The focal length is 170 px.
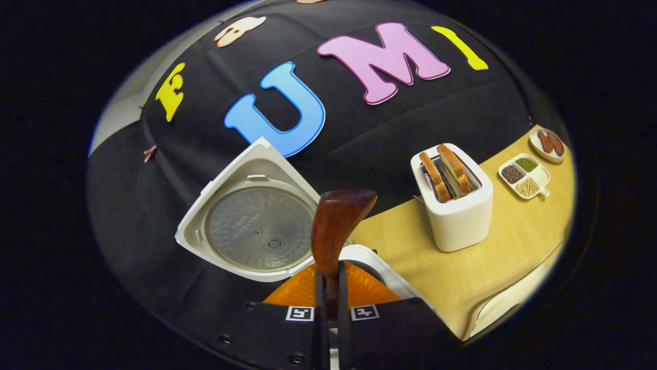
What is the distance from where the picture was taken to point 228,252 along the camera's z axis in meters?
0.205

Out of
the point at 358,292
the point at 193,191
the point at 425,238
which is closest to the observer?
the point at 358,292

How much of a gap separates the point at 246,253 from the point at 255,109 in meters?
0.474

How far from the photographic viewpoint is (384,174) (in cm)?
53.6

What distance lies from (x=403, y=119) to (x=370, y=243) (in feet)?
1.417

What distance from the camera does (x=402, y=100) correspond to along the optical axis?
15.34 inches

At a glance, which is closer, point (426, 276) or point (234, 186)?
point (234, 186)

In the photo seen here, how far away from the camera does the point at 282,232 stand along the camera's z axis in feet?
0.755

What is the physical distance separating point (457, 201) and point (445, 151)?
0.096 metres

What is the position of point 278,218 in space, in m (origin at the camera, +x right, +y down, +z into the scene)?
(-0.071, 0.049, 0.219)

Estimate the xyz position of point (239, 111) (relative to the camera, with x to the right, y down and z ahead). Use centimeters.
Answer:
(-30.3, -29.2, 43.6)

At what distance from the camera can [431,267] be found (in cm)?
26.8

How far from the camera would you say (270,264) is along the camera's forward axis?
24.6 centimetres

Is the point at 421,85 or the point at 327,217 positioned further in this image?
the point at 421,85

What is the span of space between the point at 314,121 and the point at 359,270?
462mm

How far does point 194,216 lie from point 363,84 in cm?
52.2

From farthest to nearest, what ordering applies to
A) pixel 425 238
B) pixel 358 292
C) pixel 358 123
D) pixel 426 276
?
1. pixel 358 123
2. pixel 425 238
3. pixel 426 276
4. pixel 358 292

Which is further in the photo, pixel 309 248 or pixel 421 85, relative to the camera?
pixel 421 85

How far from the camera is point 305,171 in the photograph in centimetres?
54.4

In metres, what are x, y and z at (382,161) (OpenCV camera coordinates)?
(0.171, -0.096, 0.508)

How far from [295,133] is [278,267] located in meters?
0.419

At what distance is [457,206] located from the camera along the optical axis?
0.631 feet

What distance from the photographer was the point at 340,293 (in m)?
0.084
